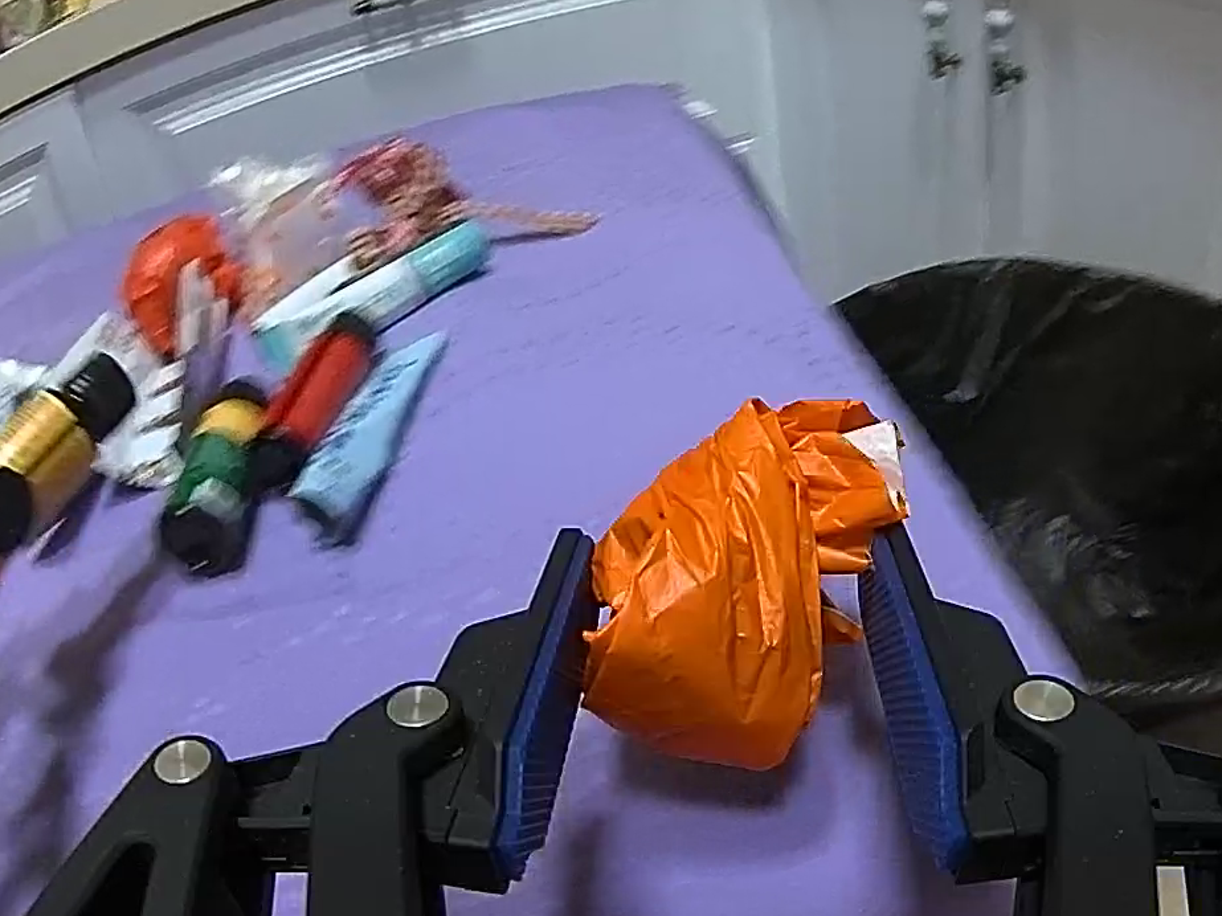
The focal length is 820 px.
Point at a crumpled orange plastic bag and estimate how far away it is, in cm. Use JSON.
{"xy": [736, 612], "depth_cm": 9.8}
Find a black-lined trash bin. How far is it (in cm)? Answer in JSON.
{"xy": [1153, 466], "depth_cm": 39.1}
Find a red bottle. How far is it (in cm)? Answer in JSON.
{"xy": [319, 393], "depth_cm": 21.5}
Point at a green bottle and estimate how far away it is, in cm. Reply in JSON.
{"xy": [213, 479], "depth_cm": 18.2}
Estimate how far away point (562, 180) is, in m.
0.375
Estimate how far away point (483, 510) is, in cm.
19.2
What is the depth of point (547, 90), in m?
0.880
